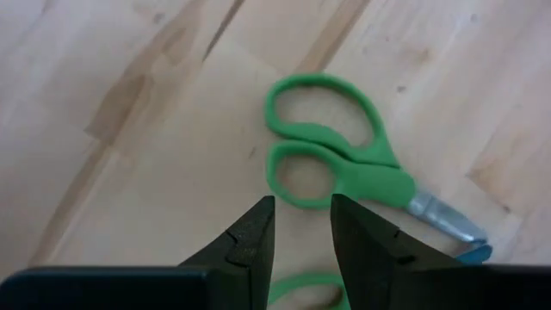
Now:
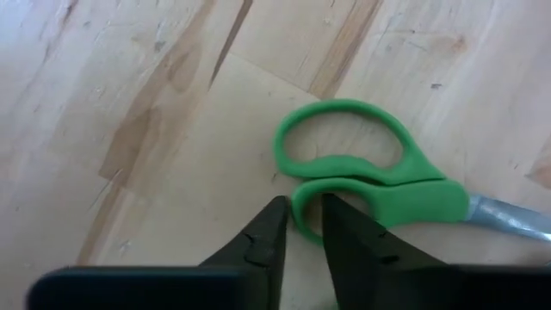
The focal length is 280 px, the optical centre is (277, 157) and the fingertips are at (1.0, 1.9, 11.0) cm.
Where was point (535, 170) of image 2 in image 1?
[472, 171]
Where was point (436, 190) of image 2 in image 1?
[392, 177]
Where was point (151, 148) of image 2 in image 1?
[141, 110]
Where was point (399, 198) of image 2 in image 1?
[361, 176]
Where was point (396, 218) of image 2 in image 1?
[356, 192]
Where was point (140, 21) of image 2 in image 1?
out of view
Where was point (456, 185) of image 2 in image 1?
[408, 176]
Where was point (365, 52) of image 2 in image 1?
[345, 51]
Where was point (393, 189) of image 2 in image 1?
[358, 166]
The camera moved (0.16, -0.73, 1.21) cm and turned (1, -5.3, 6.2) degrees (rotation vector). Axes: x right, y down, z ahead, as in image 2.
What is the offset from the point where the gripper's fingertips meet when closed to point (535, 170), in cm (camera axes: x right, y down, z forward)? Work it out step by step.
Match in image 1: (472, 171)
Lens distortion: small
Corrected for the turn = (472, 171) rotated by (-1, 5.3, -6.2) degrees = (514, 153)
Shift in x = 514 − 535 = -21 px
Pixels from centre = 514 − 277 = 237 px
Depth = (focal length × move right − pixels from centre × move ahead) ÷ shift = (280 × 0.16 − 237 × 1.21) ÷ (-21) = (44.8 − 286.77) ÷ (-21) = -241.97 ÷ (-21) = 11.5 cm
Right of the camera = (x − centre x) × depth ÷ focal length = (535 − 277) × 11.5 ÷ 280 = 10.6 cm
Down from the camera = (y − centre y) × depth ÷ focal length = (170 − 157) × 11.5 ÷ 280 = 0.5 cm
Offset = (right, down, depth) − fingertips = (10.6, 0.5, 11.5) − (1.0, 1.9, 11.0) = (9.6, -1.4, 0.5) cm
Is that point where the fingertips would close? no
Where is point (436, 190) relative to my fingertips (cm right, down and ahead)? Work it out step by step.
Match in image 1: (392, 177)
Lens distortion: small
Corrected for the turn = (392, 177) rotated by (-1, 5.3, -6.2) degrees = (426, 168)
Shift in y = 168 − 190 = -22 px
Pixels from centre = 168 − 157 = 11 px
Depth = (focal length × move down − pixels from centre × move ahead) ÷ shift = (280 × (-0.73) − 11 × 1.21) ÷ (-22) = (-204.4 − 13.31) ÷ (-22) = -217.71 ÷ (-22) = 9.9 cm
Right of the camera = (x − centre x) × depth ÷ focal length = (436 − 277) × 9.9 ÷ 280 = 5.6 cm
Down from the camera = (y − centre y) × depth ÷ focal length = (190 − 157) × 9.9 ÷ 280 = 1.2 cm
Offset = (right, down, depth) − fingertips = (5.6, 1.2, 9.9) − (1.0, 1.9, 11.0) = (4.6, -0.7, -1.1) cm
Is that point where the fingertips would close? maybe
